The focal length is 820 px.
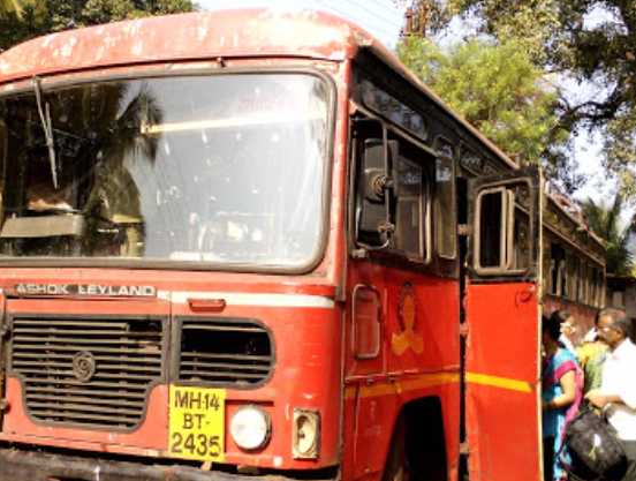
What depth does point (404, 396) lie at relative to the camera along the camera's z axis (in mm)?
4509

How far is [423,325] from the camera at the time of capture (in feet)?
16.1

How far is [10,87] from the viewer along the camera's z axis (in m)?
4.50

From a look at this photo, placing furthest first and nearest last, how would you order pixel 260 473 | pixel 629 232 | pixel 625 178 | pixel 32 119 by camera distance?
pixel 629 232, pixel 625 178, pixel 32 119, pixel 260 473

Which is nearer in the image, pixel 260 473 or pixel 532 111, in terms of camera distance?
pixel 260 473

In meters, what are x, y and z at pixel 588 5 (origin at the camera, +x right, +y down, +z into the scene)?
(5.82, -5.06, 17.94)

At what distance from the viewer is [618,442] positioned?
569 cm

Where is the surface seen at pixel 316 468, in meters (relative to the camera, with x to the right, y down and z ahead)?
(-0.01, 1.01, 3.58)

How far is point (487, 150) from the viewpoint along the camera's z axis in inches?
260

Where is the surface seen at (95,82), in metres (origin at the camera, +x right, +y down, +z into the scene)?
(-1.17, -0.82, 4.26)

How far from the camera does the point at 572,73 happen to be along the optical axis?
1872cm

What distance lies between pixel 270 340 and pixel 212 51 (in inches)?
58.3

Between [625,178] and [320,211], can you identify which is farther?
[625,178]

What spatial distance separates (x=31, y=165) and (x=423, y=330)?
7.99 feet

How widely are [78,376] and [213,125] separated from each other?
4.51 ft

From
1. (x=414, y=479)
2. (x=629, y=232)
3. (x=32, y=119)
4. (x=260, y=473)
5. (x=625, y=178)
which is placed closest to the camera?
(x=260, y=473)

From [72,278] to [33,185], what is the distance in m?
0.70

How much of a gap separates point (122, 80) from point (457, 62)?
13445 millimetres

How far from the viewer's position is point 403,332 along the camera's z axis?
4583mm

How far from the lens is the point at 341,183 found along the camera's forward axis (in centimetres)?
381

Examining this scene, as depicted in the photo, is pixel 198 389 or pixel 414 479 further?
pixel 414 479

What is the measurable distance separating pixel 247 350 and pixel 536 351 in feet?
6.75

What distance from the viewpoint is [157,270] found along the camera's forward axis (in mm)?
3841
